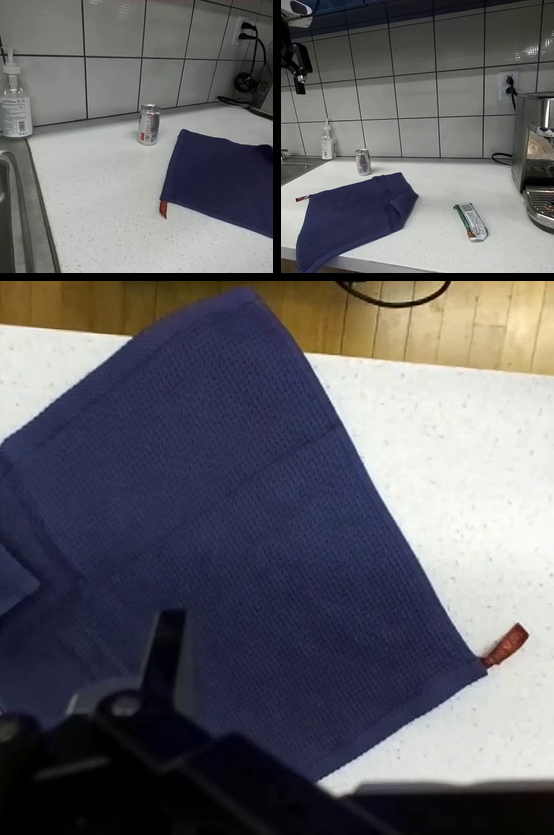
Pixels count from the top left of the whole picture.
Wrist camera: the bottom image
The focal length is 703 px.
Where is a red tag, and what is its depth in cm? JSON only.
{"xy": [505, 646], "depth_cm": 51.4}
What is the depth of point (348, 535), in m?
0.500
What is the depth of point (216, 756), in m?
0.095
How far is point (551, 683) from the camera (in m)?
0.524
